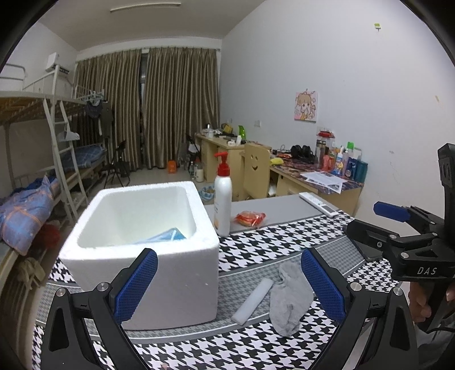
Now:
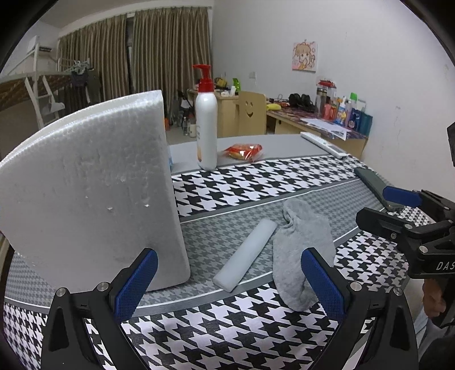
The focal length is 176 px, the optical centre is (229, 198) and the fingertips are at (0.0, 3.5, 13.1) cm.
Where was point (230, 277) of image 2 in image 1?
[242, 316]
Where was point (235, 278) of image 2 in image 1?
[245, 316]
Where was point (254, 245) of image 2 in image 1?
[257, 296]
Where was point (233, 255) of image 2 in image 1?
[244, 302]
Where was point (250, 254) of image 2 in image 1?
[255, 301]
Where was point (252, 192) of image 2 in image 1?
[256, 256]
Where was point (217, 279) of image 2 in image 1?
[234, 317]
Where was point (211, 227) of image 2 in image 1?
[228, 283]
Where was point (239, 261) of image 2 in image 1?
[248, 306]
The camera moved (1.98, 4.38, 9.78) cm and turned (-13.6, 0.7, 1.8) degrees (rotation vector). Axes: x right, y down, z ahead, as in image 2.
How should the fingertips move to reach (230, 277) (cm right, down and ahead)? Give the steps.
Match in image 1: (242, 316)
Lens distortion: too large to triangulate
Estimated depth ≈ 15.1 cm
Right of the camera ≈ 0.1 cm
Down from the camera ≈ 7.4 cm
From the fingertips = (right, down, depth) - fingertips = (0.1, 7.4, 15.1) - (0.0, 3.5, 13.1) = (0.1, 3.9, 2.0) cm
If I closed now, would that point be between the fingertips? no
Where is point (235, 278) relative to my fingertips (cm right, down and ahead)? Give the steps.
Match in image 1: (245, 316)
Lens distortion: too large to triangulate
Estimated depth ≈ 15.2 cm
Right of the camera ≈ 0.6 cm
Down from the camera ≈ 7.5 cm
From the fingertips = (right, down, depth) - fingertips = (0.6, 7.5, 15.2) - (0.0, 3.5, 13.1) = (0.6, 4.0, 2.1) cm
If I closed now, would that point be between the fingertips? no
